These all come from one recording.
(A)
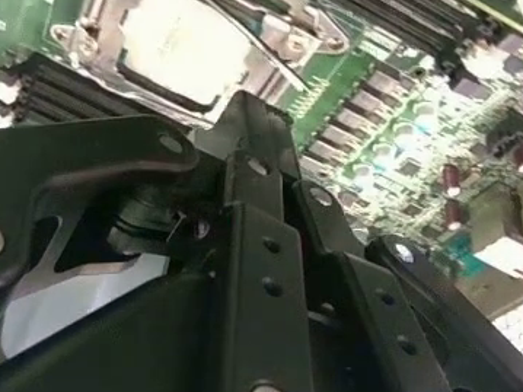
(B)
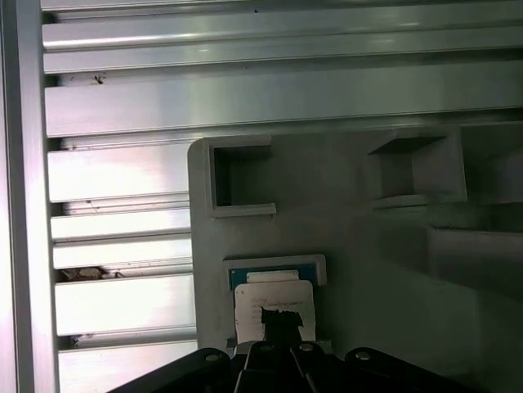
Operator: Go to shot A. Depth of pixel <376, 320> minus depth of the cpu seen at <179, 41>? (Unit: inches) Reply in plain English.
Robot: Around -4.7 inches, I think.
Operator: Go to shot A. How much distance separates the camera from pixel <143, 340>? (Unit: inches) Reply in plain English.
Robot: About 3.0 inches from the camera.
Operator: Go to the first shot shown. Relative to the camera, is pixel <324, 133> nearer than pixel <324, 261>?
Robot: no
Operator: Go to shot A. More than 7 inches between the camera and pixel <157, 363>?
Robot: no
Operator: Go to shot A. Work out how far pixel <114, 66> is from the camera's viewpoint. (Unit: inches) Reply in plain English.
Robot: I'd estimate 8.9 inches.
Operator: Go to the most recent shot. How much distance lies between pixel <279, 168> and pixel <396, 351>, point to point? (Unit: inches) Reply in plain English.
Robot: Looks like 5.1 inches.
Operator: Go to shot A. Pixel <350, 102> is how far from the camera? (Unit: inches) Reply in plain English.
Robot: Somewhere near 8.8 inches.
